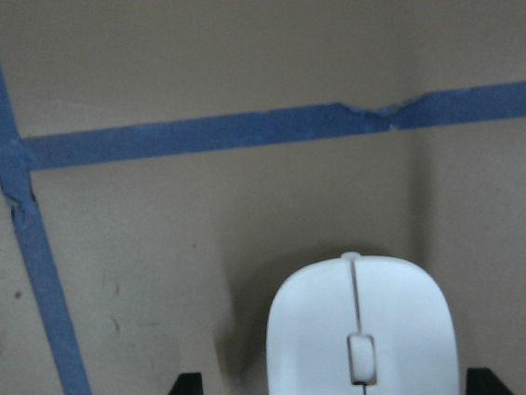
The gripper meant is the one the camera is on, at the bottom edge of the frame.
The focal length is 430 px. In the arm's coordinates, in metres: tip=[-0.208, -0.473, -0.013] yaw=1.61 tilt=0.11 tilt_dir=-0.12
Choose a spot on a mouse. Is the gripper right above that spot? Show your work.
Mouse: at (363, 368)
Where the gripper would land: (331, 379)
Offset right in the picture: about 0.008 m
Offset up in the picture: about 0.022 m
Picture right, in the arm's axes = (cos(yaw), sin(yaw)) = (cos(1.61), sin(1.61)) = (-0.039, 0.999)
Picture up, in the arm's axes = (-sin(yaw), cos(yaw)) = (-0.999, -0.039)
Move = offset right * picture right + offset up * picture up = 0.008 * (-0.039, 0.999) + 0.022 * (-0.999, -0.039) = (-0.022, 0.007) m
New position = tip + move = (-0.208, -0.473) + (-0.022, 0.007) = (-0.230, -0.466) m
Length of the move = sqrt((-0.022)^2 + 0.007^2) = 0.023 m
Lined up (within 0.02 m)? 0.023 >= 0.02, so no
